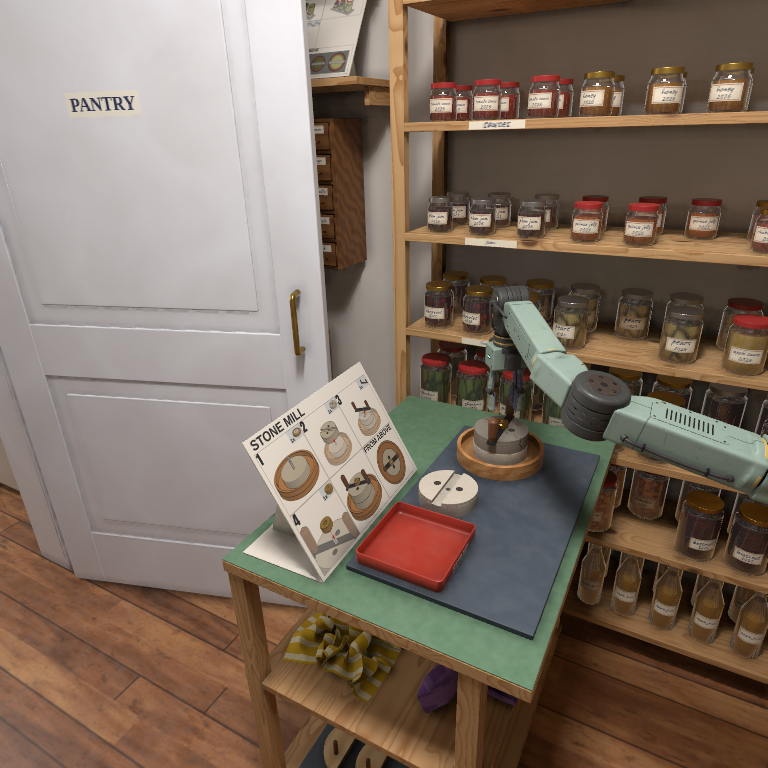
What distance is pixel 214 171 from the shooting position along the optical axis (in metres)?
1.40

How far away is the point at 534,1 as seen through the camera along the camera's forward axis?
4.463 ft

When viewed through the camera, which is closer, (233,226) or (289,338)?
(233,226)

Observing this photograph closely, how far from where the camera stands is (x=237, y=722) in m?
1.60

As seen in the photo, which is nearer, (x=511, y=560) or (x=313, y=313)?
(x=511, y=560)

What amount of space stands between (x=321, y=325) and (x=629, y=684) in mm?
1395

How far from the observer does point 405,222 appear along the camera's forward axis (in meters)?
1.57

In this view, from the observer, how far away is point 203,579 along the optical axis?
6.580 ft

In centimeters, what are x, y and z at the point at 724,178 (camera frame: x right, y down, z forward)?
(86.2, -52.0, 142.6)

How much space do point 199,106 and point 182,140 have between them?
9.3cm

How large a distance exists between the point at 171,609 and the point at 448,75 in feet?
6.46

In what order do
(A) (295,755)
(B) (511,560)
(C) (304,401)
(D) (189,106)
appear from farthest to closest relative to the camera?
1. (A) (295,755)
2. (D) (189,106)
3. (C) (304,401)
4. (B) (511,560)

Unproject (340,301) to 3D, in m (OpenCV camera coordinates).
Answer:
(-0.166, -0.314, 2.145)

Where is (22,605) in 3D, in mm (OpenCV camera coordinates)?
(-1299, 796, 2024)

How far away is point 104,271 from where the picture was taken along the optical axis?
1.57m

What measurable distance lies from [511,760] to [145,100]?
187.2 centimetres

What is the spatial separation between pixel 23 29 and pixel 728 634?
8.210 ft

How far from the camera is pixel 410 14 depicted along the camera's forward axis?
1.64 m

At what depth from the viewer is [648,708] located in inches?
63.36

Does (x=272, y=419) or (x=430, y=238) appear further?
(x=272, y=419)

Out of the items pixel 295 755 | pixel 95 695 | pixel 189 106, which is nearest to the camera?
pixel 189 106

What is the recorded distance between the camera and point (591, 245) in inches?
53.29

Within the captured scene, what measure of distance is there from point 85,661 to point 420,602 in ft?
4.56
